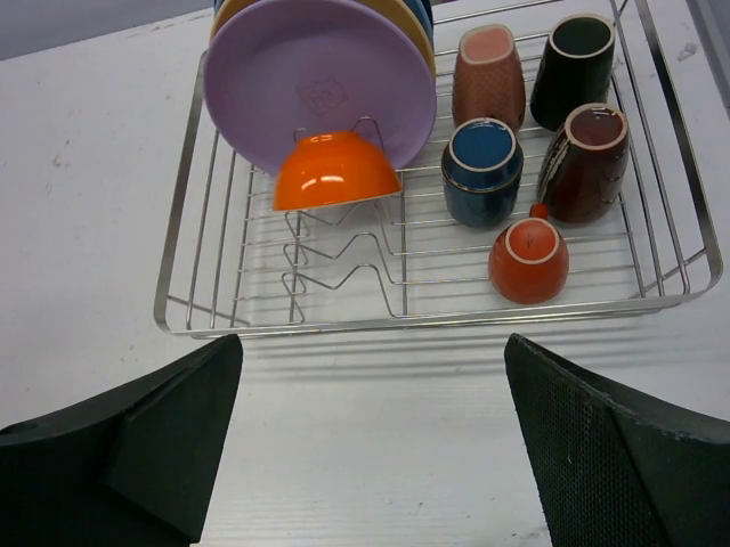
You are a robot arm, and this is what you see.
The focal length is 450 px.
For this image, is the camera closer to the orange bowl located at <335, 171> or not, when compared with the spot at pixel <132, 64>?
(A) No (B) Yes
(B)
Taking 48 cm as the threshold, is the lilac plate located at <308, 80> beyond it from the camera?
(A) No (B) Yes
(A)
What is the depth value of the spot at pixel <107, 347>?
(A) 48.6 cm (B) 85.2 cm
(A)
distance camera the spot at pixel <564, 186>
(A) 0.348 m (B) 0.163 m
(A)
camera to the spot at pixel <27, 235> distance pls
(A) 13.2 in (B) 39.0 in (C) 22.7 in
(C)
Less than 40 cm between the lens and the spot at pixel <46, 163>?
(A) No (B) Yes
(A)
